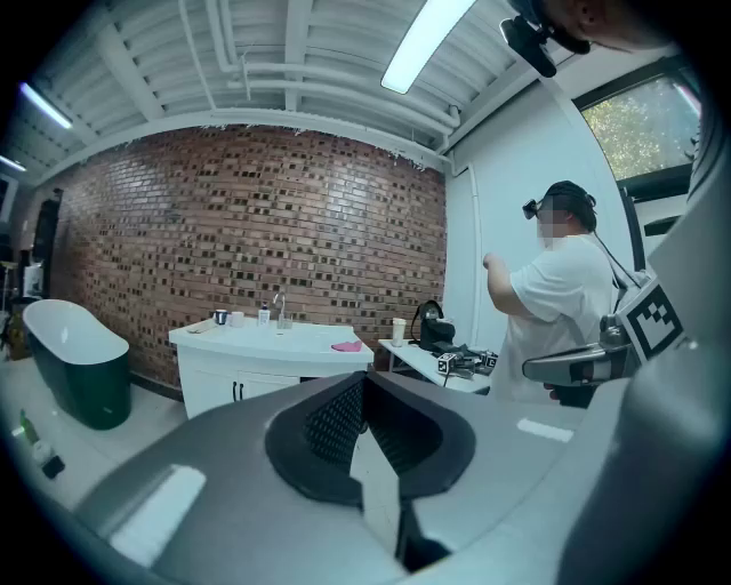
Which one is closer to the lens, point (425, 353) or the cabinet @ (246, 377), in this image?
The cabinet @ (246, 377)
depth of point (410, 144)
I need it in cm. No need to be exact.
133 centimeters
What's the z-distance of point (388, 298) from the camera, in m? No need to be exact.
1.42 meters
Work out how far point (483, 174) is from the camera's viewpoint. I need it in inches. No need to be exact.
46 inches
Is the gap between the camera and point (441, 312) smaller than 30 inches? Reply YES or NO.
NO
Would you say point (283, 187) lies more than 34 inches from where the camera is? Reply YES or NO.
YES
